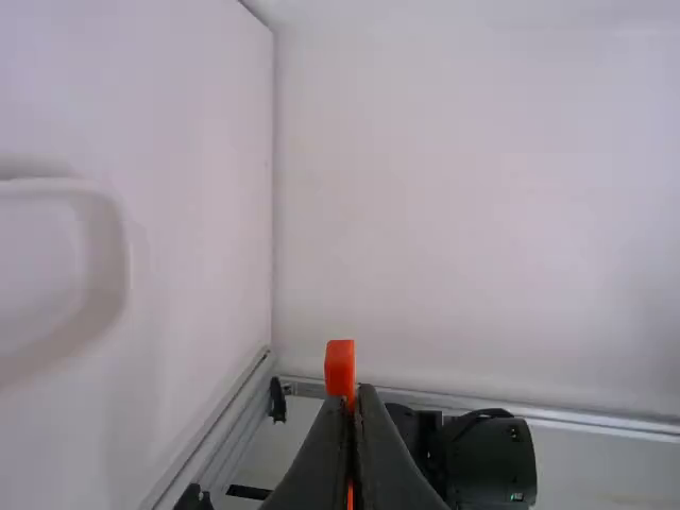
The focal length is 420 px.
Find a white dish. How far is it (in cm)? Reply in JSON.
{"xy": [62, 239], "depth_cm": 35.2}
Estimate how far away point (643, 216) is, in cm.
83.6
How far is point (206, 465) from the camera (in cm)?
61.5
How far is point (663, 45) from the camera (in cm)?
76.7
